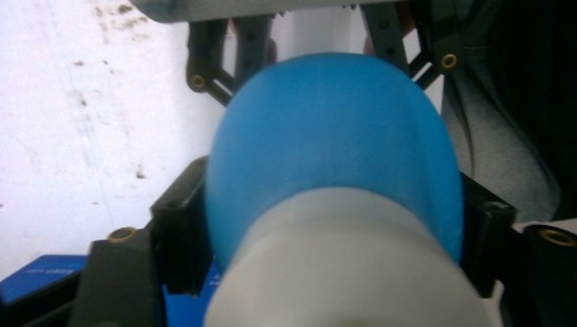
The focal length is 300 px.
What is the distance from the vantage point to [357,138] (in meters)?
0.070

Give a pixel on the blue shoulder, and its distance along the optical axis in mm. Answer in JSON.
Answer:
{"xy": [327, 151], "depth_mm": 69}

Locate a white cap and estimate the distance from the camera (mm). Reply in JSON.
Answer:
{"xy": [340, 273], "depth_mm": 46}

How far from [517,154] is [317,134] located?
0.339 metres

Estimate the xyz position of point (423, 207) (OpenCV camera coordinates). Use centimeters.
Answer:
(3.2, 1.1, 7.1)

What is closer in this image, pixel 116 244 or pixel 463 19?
pixel 116 244

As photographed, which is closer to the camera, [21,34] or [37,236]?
[21,34]

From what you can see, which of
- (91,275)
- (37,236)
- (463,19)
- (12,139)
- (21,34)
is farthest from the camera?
(463,19)

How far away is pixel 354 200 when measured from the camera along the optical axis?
0.060 meters

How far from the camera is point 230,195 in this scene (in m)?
0.076

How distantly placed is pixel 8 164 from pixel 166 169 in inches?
6.04

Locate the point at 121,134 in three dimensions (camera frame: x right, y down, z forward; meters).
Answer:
(-0.145, -0.026, 0.255)

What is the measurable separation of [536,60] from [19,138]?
0.473 meters

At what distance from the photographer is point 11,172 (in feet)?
0.906

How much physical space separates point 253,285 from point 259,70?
8.7 cm

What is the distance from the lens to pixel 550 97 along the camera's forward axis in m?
0.265

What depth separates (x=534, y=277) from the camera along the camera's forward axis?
0.061m

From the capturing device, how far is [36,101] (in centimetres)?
25.3

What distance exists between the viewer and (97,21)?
22.8 cm
